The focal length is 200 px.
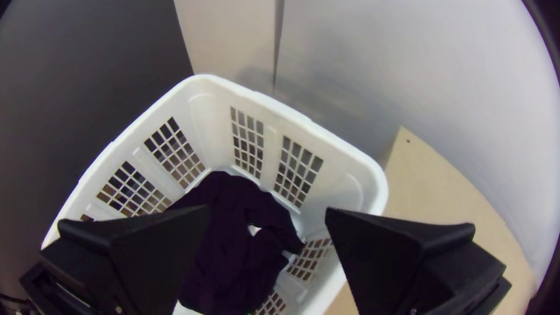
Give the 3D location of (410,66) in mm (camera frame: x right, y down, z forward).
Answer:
(309, -203, 313)

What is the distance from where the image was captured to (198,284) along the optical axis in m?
0.333

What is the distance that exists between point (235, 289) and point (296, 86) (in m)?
0.571

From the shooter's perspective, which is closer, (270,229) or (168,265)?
(168,265)

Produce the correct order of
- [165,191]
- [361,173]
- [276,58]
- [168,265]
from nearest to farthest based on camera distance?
[168,265]
[361,173]
[165,191]
[276,58]

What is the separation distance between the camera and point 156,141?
376mm

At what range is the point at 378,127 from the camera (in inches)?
19.11

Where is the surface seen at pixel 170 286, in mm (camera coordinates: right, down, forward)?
(-40, 52, 65)

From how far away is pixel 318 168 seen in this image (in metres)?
0.325

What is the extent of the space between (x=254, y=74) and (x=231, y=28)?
0.626 ft

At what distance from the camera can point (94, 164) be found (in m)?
0.268

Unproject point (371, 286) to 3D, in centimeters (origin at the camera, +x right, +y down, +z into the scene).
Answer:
(4.2, 4.9, 6.0)

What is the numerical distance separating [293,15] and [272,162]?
37.9 cm

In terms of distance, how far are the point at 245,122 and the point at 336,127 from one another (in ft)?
1.133

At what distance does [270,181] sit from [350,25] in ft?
1.342

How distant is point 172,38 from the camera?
0.755m

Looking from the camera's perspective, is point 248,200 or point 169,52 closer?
point 248,200

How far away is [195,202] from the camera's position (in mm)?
440

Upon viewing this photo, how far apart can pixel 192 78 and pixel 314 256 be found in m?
0.407

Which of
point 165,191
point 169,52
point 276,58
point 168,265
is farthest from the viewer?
point 169,52

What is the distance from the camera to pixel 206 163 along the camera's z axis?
515 mm

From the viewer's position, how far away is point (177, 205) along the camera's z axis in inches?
17.69
